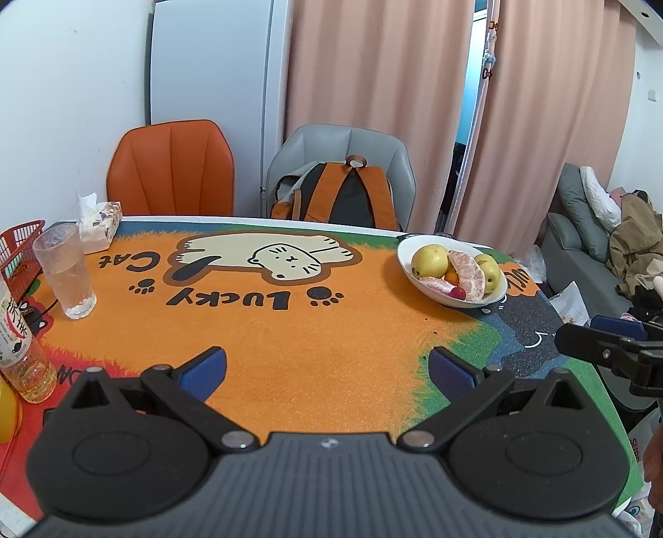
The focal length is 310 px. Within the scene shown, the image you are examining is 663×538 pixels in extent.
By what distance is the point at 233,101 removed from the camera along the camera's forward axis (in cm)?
98.3

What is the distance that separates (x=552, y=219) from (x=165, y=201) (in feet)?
7.353

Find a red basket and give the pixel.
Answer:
(19, 248)

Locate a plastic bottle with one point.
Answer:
(19, 352)

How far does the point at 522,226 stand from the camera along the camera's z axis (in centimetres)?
180.3

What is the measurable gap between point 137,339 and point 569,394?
16.76 inches

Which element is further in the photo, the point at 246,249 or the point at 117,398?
the point at 246,249

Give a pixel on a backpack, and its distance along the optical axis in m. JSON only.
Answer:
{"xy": [340, 195], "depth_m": 0.865}

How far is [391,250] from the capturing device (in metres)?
0.593

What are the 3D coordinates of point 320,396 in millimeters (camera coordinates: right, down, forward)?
(-9, 130, 319)

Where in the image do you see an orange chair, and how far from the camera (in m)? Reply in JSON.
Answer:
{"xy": [172, 168], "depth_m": 0.982}

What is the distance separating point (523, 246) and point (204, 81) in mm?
2172

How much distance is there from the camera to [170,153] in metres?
0.962

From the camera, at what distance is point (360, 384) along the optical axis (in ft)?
1.105

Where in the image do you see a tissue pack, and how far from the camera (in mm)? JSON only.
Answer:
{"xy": [100, 226], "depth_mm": 471}

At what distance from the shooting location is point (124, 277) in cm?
43.7

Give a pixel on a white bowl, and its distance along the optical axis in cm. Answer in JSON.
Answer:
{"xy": [493, 300], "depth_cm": 42.5}

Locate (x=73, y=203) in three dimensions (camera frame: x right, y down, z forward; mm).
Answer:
(-760, -218, 665)

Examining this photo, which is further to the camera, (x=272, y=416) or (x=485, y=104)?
(x=485, y=104)

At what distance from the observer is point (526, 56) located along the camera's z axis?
1.138 metres

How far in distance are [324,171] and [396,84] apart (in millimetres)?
903

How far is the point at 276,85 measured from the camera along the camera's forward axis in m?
0.972

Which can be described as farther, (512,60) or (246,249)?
(512,60)
